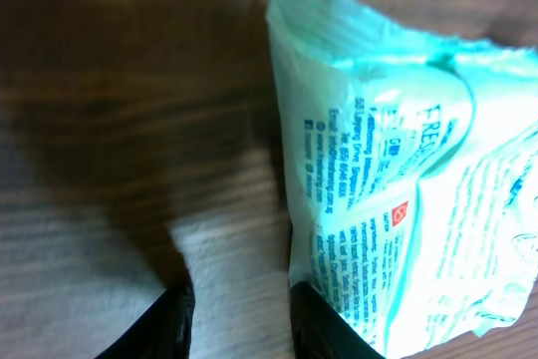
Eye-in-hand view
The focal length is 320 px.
How far would my fingertips travel in a straight line to get to the packet? -> 6.8 cm
